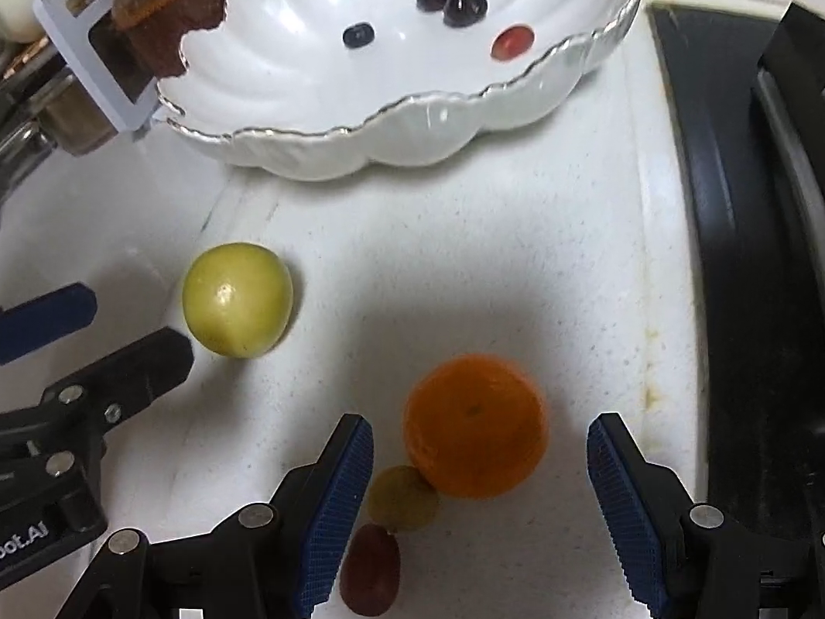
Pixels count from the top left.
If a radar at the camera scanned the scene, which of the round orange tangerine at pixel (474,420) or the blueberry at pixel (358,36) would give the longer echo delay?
The blueberry.
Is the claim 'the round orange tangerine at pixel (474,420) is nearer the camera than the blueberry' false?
No.
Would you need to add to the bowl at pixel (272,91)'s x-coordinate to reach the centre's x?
Yes.
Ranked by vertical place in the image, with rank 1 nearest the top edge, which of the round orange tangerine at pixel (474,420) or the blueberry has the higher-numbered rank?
The round orange tangerine.
